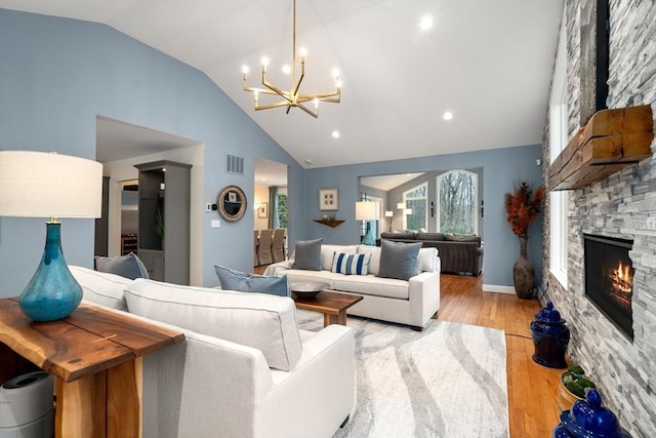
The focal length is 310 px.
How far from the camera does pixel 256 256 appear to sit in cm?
776

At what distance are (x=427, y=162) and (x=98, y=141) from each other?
5.64 metres

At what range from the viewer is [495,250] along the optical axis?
5.18m

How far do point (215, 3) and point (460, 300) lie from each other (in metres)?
4.94

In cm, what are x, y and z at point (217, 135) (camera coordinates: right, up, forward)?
(-180, 135, 498)

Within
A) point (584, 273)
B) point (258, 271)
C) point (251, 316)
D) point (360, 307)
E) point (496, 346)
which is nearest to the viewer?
point (251, 316)

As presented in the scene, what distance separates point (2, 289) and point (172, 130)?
2.54 m

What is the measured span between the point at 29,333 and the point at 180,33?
375cm

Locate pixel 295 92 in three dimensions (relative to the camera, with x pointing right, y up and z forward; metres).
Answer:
(-0.31, 1.20, 2.90)

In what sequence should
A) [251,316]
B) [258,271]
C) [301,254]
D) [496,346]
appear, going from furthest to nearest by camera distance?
[258,271] → [301,254] → [496,346] → [251,316]

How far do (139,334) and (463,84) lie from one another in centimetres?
439

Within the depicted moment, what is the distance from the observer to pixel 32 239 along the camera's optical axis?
299cm

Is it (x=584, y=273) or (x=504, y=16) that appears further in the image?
(x=504, y=16)

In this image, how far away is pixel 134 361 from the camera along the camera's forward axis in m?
1.15

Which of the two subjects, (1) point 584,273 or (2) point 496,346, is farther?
(2) point 496,346

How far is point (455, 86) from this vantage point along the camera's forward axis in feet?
13.4

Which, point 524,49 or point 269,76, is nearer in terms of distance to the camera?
point 524,49

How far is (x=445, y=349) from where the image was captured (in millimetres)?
2836

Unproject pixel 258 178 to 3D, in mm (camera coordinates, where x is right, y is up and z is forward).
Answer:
(-2117, 1223, 9352)

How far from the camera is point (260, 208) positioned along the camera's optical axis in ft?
36.1

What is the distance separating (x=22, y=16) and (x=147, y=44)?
1217mm

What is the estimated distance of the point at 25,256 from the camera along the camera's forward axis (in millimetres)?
2951

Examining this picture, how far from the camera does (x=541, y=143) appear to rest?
4820mm
